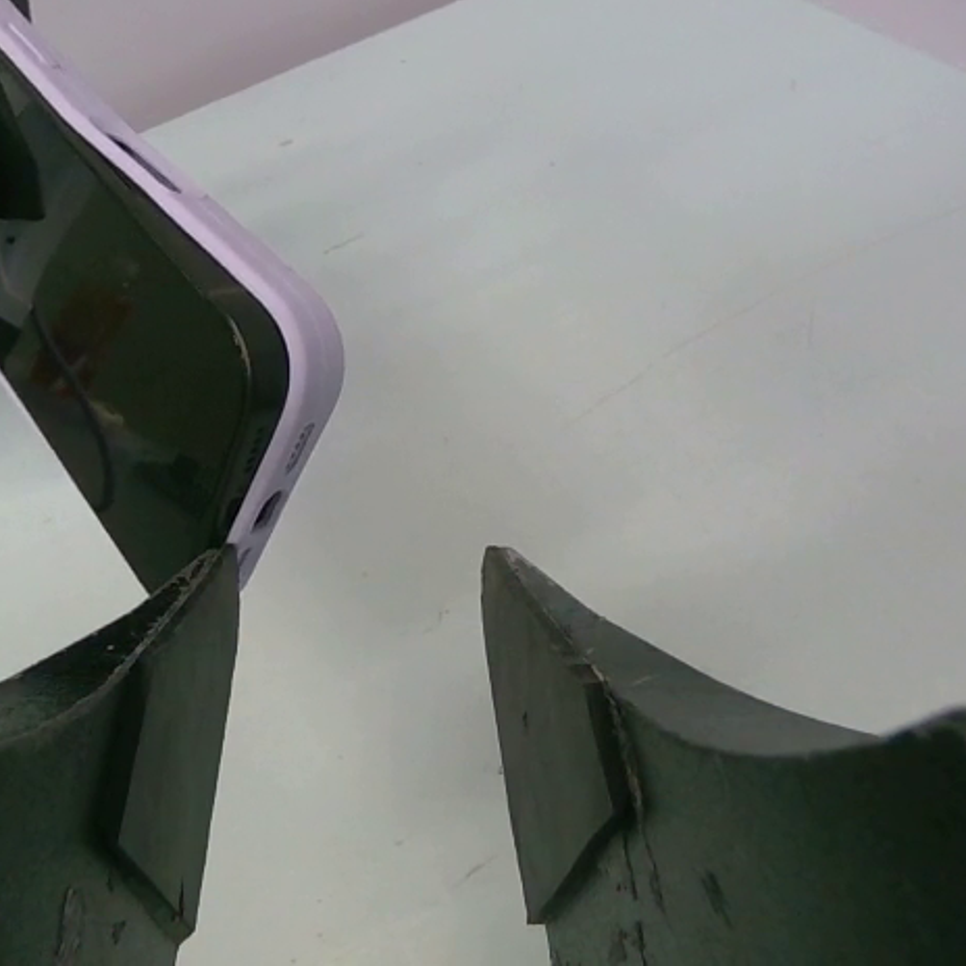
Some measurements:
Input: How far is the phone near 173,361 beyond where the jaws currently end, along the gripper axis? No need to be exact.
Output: 0.01m more.
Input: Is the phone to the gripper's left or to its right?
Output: My answer: left.
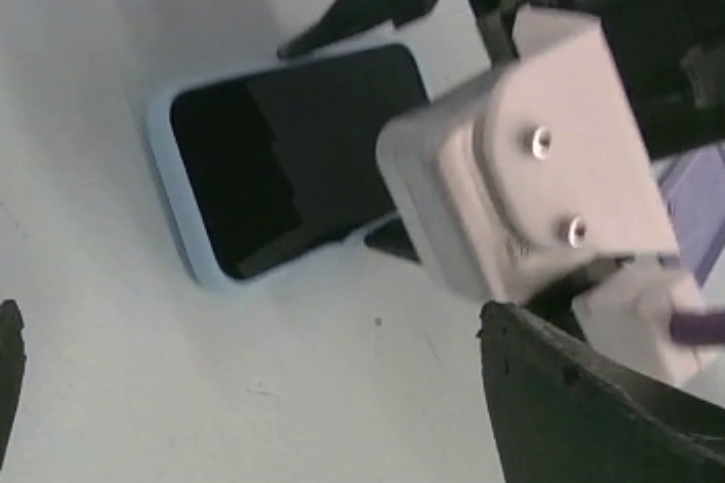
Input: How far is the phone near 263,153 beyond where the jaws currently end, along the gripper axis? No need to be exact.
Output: 0.13m more.
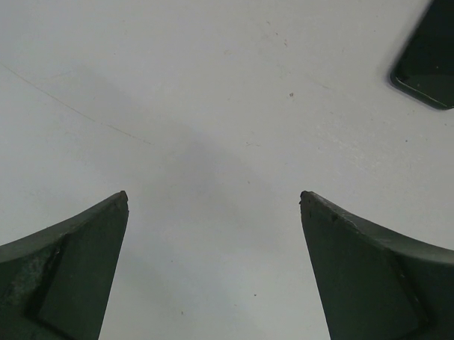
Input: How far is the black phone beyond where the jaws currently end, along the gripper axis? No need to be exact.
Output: 0.18m more.
